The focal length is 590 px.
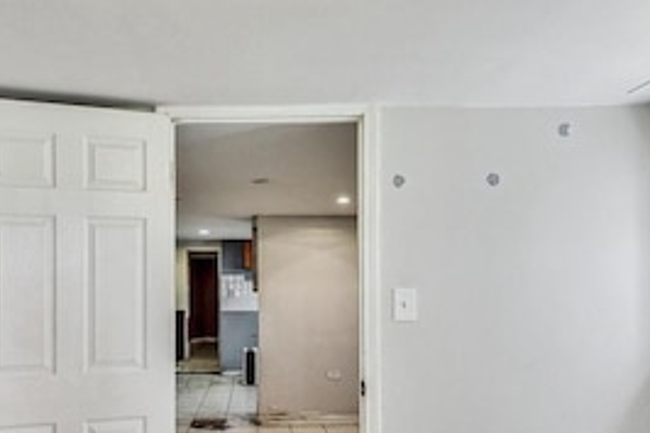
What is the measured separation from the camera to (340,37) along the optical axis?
1.99m

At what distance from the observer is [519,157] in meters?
2.73

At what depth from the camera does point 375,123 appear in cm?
265

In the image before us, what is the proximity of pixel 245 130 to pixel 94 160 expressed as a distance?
98 centimetres

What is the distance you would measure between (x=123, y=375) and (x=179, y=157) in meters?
1.84

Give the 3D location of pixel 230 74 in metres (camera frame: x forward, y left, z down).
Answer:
(2.24, 0.36, -0.49)

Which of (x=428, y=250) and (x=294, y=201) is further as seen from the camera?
(x=294, y=201)

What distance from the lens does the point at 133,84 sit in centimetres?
229

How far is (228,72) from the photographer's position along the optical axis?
2211 mm

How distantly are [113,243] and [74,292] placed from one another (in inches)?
10.1

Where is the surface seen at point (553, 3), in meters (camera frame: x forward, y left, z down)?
(1.85, -0.60, -0.55)

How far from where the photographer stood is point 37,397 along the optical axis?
6.95ft

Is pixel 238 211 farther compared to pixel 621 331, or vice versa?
pixel 238 211

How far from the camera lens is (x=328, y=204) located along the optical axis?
5865 mm

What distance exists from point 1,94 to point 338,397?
16.2ft

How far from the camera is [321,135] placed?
11.4ft

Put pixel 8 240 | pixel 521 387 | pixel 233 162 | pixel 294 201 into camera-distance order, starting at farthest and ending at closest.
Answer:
pixel 294 201
pixel 233 162
pixel 521 387
pixel 8 240

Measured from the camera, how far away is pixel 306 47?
6.71 feet

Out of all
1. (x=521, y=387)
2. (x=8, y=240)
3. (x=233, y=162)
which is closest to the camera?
(x=8, y=240)

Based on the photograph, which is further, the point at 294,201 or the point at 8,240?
the point at 294,201

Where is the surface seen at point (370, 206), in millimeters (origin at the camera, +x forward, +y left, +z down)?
(2639, -170, -18)

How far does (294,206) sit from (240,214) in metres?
0.77

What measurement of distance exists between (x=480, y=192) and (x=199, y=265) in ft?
30.4
